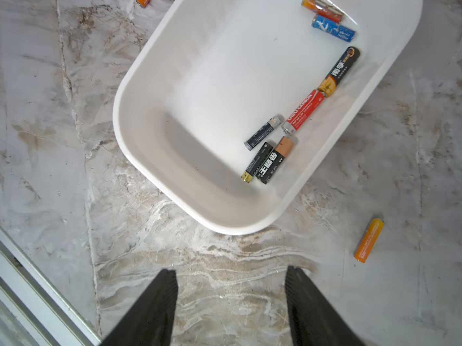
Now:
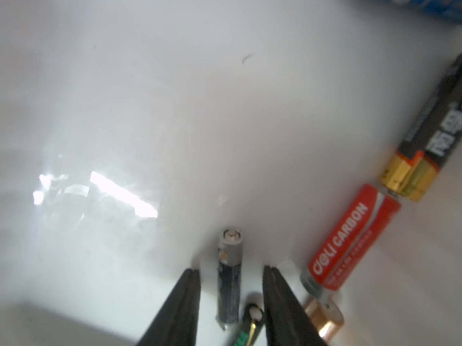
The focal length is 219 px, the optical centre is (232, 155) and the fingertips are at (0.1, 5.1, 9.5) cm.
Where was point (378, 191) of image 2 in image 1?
[316, 90]
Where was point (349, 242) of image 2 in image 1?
[303, 107]
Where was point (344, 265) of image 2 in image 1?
[301, 117]
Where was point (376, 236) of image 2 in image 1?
[315, 106]
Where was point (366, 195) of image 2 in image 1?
[312, 92]
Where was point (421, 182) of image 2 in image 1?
[330, 86]
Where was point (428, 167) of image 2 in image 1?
[332, 81]
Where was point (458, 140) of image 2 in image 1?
[342, 72]
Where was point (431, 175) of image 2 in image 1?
[333, 83]
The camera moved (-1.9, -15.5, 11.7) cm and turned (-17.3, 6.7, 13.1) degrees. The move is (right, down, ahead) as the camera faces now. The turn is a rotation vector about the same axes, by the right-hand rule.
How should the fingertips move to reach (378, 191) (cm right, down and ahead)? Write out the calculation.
Match in image 1: (316, 90)
Lens distortion: small
Without the rotation = (316, 90) rotated by (17.3, -6.7, -13.1) degrees = (272, -5)
Shift in y = -5 - 191 = -196 px
Pixels from centre = -5 - 155 = -160 px
Depth = (focal length * move down - pixels from centre * move ahead) / shift = (219 * (-15.5) - (-160) * 11.7) / (-196) = (-3394.5 - (-1872)) / (-196) = -1522.5 / (-196) = 7.8 cm
Right of the camera = (x - centre x) * depth / focal length = (378 - 232) * 7.8 / 219 = 5.2 cm
Down from the camera = (y - centre y) * depth / focal length = (191 - 155) * 7.8 / 219 = 1.3 cm
From the fingertips = (right, down, depth) - fingertips = (5.2, 1.3, 7.8) - (0.1, 5.1, 9.5) = (5.1, -3.8, -1.7) cm
Between the fingers? no
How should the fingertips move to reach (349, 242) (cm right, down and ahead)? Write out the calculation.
Match in image 1: (303, 107)
Lens distortion: small
Without the rotation = (303, 107) rotated by (17.3, -6.7, -13.1) degrees = (261, 19)
Shift in y = 19 - 242 = -223 px
Pixels from centre = 19 - 155 = -136 px
Depth = (focal length * move down - pixels from centre * move ahead) / shift = (219 * (-15.5) - (-136) * 11.7) / (-223) = (-3394.5 - (-1591.2)) / (-223) = -1803.3 / (-223) = 8.1 cm
Right of the camera ~ 4.3 cm
Down from the camera ~ 3.0 cm
From the fingertips = (right, down, depth) - fingertips = (4.3, 3.0, 8.1) - (0.1, 5.1, 9.5) = (4.2, -2.1, -1.4) cm
Between the fingers? no
